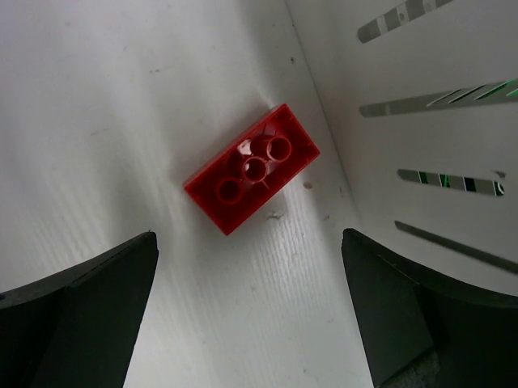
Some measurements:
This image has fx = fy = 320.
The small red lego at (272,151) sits 4.5 centimeters from the gripper's fingertips.
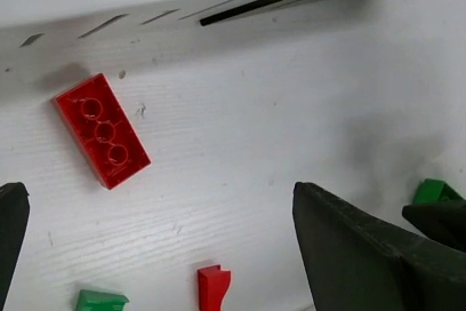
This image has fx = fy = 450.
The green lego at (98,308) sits 16.6 centimeters from the gripper's fingertips.
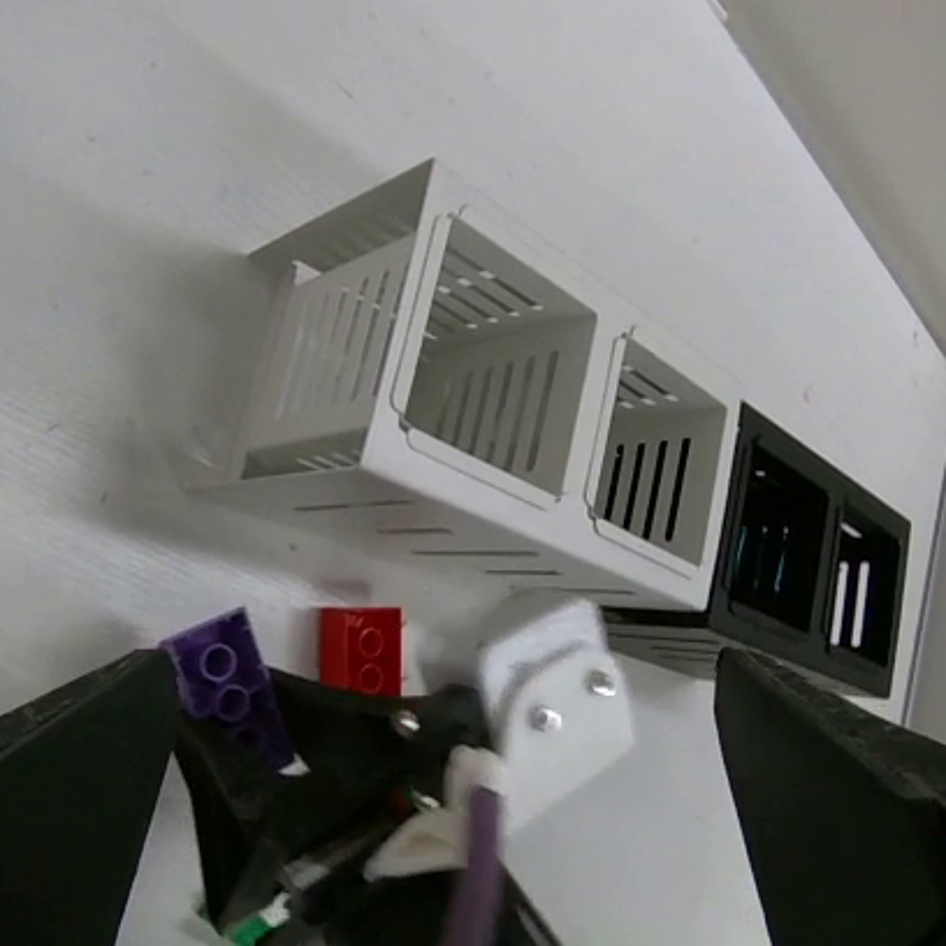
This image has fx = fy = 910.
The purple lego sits 19.7 centimeters from the gripper's fingertips.
